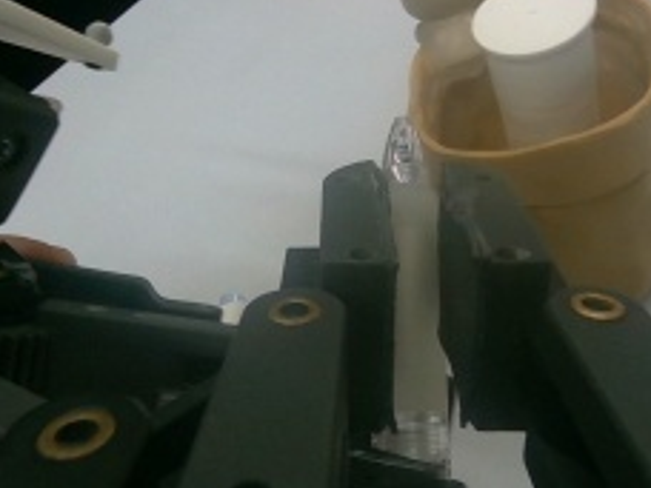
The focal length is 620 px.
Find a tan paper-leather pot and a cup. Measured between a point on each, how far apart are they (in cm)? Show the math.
Tan paper-leather pot: pixel (595, 178), depth ≈ 14.2 cm
Cup: pixel (532, 27), depth ≈ 13.3 cm
Gap across the image ≈ 3.6 cm
Depth gap = 14.2 − 13.3 = 0.9 cm
Distance = √(gap across the image² + depth gap²) = √(3.6² + 0.9²) = 3.7 cm
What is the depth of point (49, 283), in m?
0.13
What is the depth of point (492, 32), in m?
0.14
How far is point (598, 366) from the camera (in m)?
0.06
